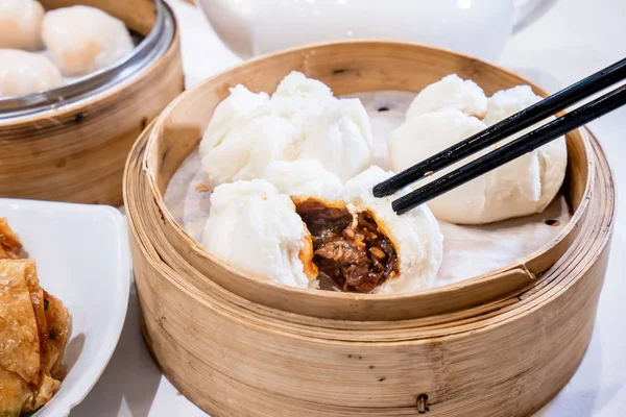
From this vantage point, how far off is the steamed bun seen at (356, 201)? 32.3 cm.
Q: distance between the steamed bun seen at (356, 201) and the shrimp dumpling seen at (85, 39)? 19.2 cm.
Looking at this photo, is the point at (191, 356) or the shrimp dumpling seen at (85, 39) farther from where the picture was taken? The shrimp dumpling seen at (85, 39).
